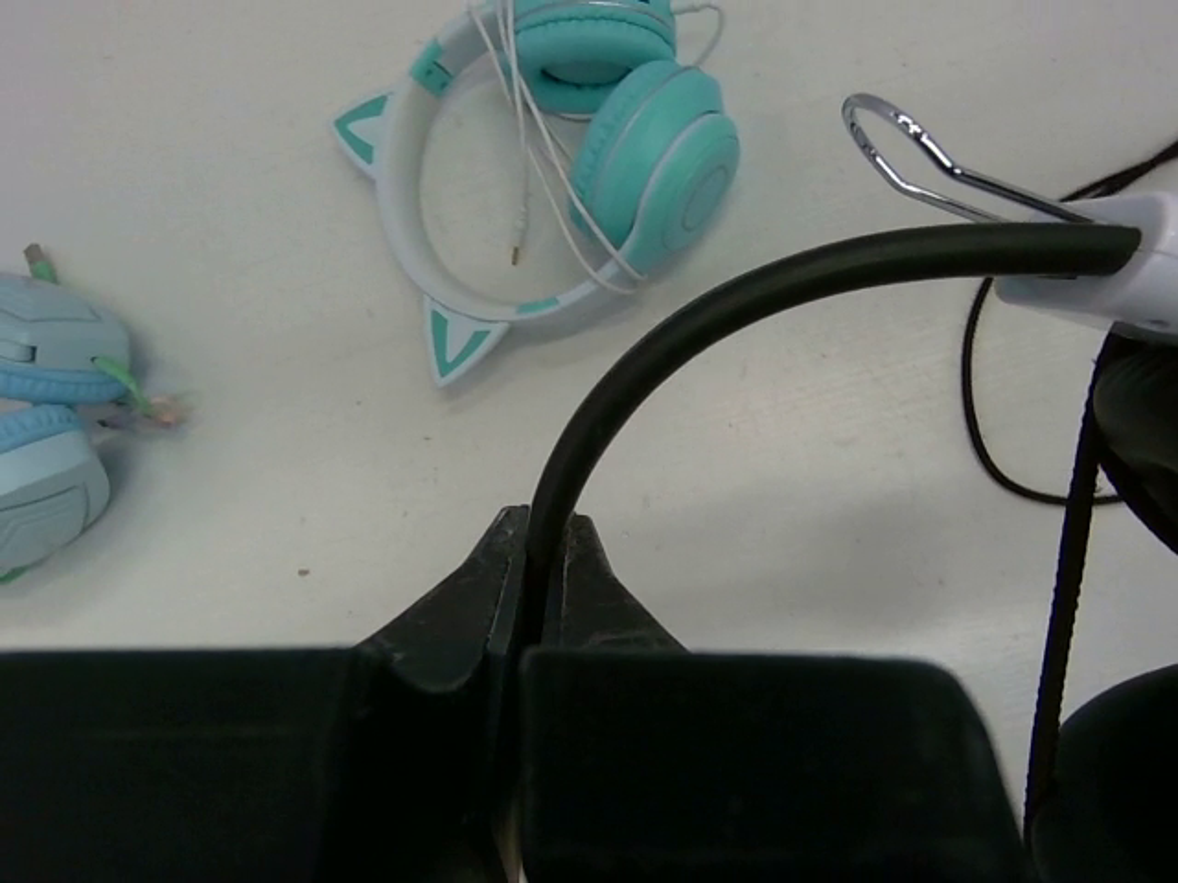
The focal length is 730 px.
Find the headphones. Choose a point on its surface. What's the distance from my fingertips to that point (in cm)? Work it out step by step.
Where the fingertips would meet: pixel (549, 529), depth ≈ 14.9 cm
Headphones: pixel (652, 173), depth ≈ 31.3 cm
Forward = object depth - fingertip depth = 31.3 - 14.9 = 16.4 cm
Right of the fingertips ≈ 3.9 cm
Down from the fingertips ≈ -13.6 cm
Distance = √(forward² + right² + down²) = √(16.4² + 3.9² + (-13.6)²) = 21.7 cm
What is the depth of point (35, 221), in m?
0.47
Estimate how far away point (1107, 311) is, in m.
0.12
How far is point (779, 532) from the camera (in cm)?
35.8
